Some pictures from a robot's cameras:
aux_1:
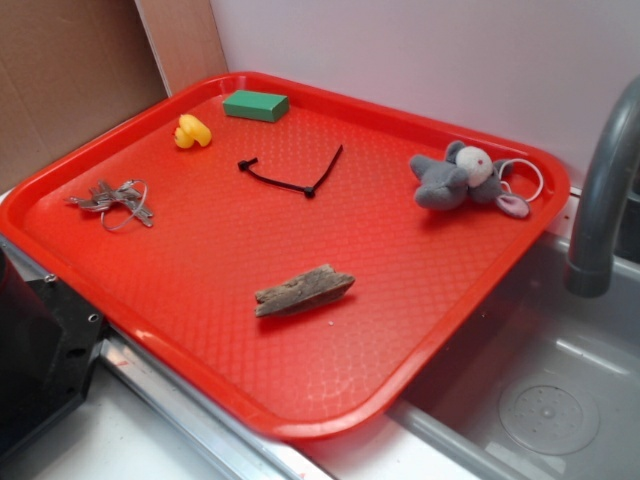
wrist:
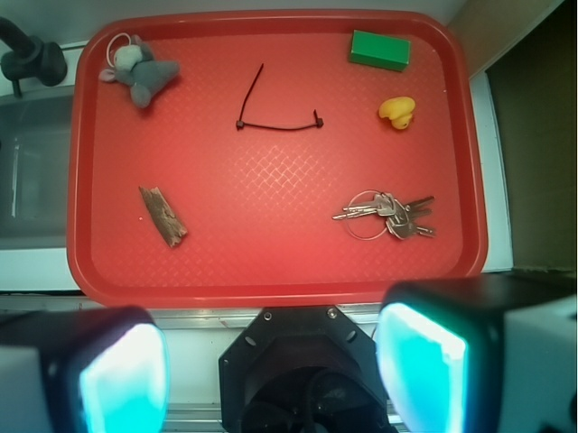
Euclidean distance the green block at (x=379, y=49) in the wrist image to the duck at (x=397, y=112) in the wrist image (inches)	3.0
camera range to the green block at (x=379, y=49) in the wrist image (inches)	12.0
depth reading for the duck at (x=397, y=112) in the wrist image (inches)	11.5
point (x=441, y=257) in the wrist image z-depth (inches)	11.7
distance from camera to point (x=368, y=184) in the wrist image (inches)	12.0
